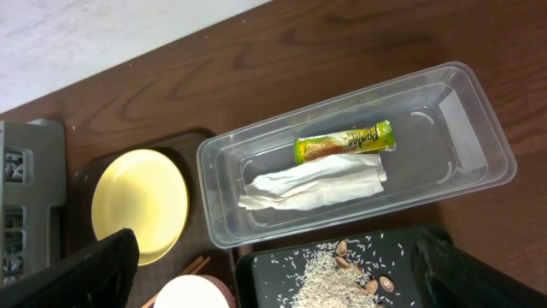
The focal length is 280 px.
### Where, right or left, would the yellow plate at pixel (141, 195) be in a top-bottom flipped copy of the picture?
Left

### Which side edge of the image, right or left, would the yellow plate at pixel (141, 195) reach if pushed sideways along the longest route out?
Right

